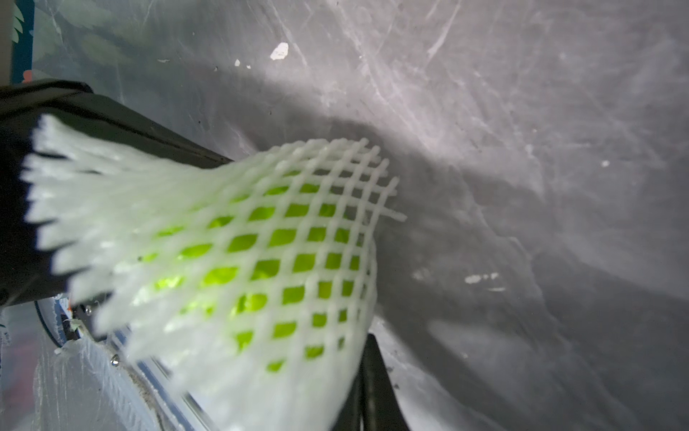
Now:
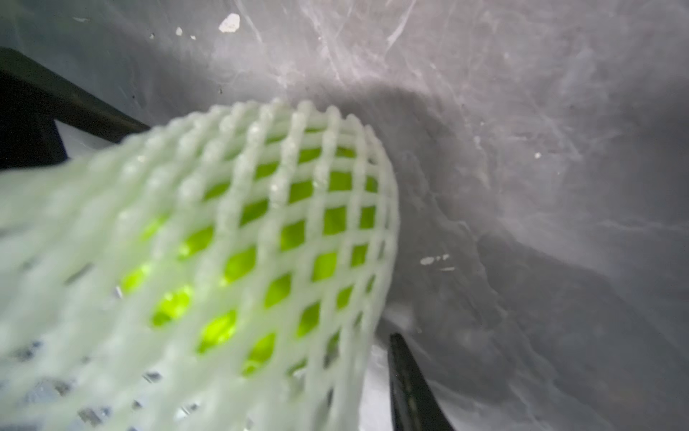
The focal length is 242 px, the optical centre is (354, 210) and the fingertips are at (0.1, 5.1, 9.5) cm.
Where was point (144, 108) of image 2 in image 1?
[207, 131]
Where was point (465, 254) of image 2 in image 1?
[517, 274]
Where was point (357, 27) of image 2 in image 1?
[397, 43]
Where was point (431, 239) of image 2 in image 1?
[477, 256]
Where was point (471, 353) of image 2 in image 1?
[527, 387]
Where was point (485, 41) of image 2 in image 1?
[536, 43]
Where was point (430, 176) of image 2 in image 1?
[475, 188]
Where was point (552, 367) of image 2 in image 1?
[634, 417]
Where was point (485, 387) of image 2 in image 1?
[544, 427]
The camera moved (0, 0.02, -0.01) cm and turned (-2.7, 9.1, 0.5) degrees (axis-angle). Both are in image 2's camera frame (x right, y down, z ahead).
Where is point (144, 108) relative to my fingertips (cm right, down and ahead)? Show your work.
Match in image 1: (207, 131)
Lens distortion: small
Corrected for the turn = (207, 131) rotated by (2.7, -9.1, -0.5) degrees = (144, 109)
Parallax in y = 109 - 108 = 1 px, too small to triangulate
Estimated depth: about 14.7 cm
Right of the camera: about -12.9 cm
Down from the camera: about -5.8 cm
From the fingertips = (right, down, depth) - fingertips = (-12.9, -5.8, 14.7) - (0.1, 5.1, 9.5) = (-13.0, -10.9, 5.2) cm
Between the fingers? no
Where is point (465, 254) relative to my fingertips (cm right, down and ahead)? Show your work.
Match in image 1: (517, 274)
Lens distortion: small
Corrected for the turn = (517, 274) rotated by (2.7, -9.1, -0.5) degrees = (465, 256)
Parallax in y = 256 - 254 = 2 px, too small to triangulate
Estimated depth: about 9.7 cm
Right of the camera = (x - centre x) * depth / focal length = (465 - 354) * 9.7 / 242 = 4.4 cm
Down from the camera = (y - centre y) * depth / focal length = (254 - 210) * 9.7 / 242 = 1.8 cm
From the fingertips = (right, down, depth) - fingertips = (4.4, 1.8, 9.7) - (0.1, 5.1, 9.5) = (4.3, -3.3, 0.2) cm
Between the fingers? no
